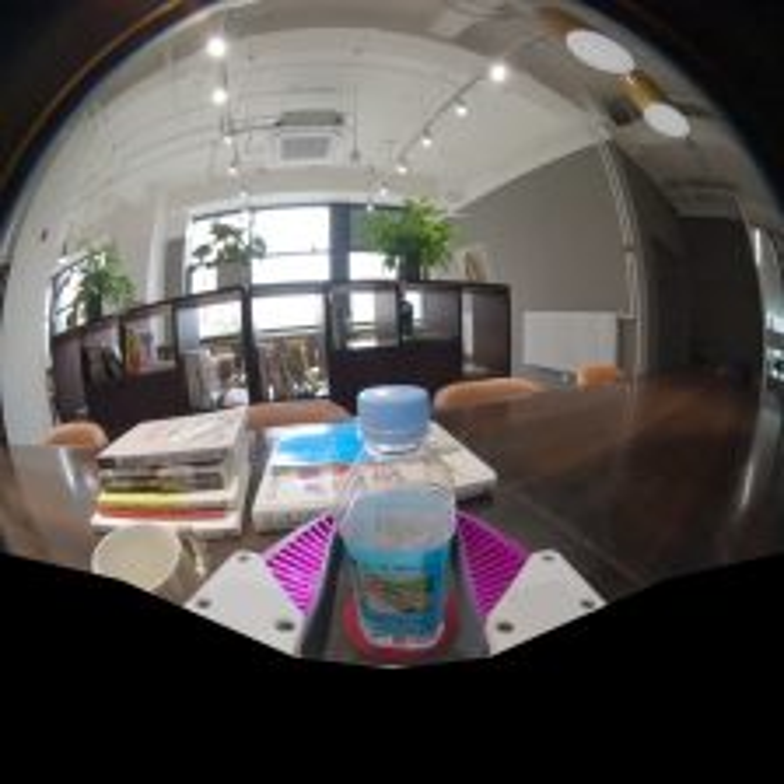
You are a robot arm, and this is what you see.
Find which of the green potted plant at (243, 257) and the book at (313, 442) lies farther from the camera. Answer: Between the green potted plant at (243, 257) and the book at (313, 442), the object deeper in the scene is the green potted plant.
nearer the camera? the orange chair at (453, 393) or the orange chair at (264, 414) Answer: The orange chair at (453, 393) and the orange chair at (264, 414) differ in depth, and the closer of them is the orange chair at (264, 414).
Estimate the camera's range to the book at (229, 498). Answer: Relative to the camera, the book at (229, 498) sits at a depth of 29.2 cm.
